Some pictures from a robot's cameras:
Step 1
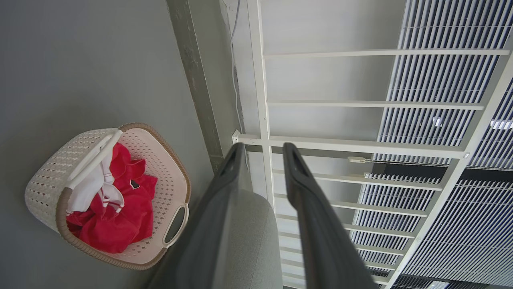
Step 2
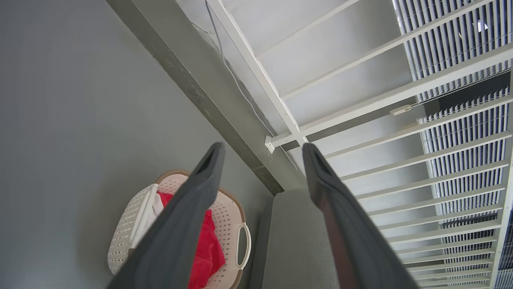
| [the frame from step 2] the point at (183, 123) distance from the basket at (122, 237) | 39.4 centimetres |
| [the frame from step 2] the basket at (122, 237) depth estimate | 34.2 centimetres |
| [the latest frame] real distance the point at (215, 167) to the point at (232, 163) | 72.8 centimetres |
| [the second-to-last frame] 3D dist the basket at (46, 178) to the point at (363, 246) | 149.2 centimetres |
